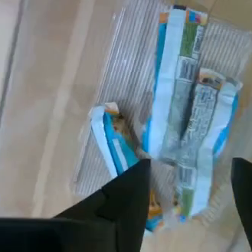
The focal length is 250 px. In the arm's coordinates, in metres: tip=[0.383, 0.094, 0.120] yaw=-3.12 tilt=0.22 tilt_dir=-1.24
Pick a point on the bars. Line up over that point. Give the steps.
Bars: at (201, 118)
Spot straight below the gripper: (181, 132)
Gap right in the picture ≈ 0.016 m
Gap up in the picture ≈ 0.013 m
Picture right, in the arm's axes = (cos(yaw), sin(yaw)) = (cos(-3.12), sin(-3.12)) = (-1.000, -0.022)
Picture up, in the arm's axes = (-sin(yaw), cos(yaw)) = (0.022, -1.000)
Move = gap right × picture right + gap up × picture up = 0.016 × (-1.000, -0.022) + 0.013 × (0.022, -1.000) = (-0.016, -0.013) m
Target = tip + move = (0.383, 0.094) + (-0.016, -0.013) = (0.367, 0.081) m
Length of the move = √((-0.016)² + (-0.013)²) = 0.021 m
Already lined up (within 0.02 m)? 0.021 ≥ 0.02, so no
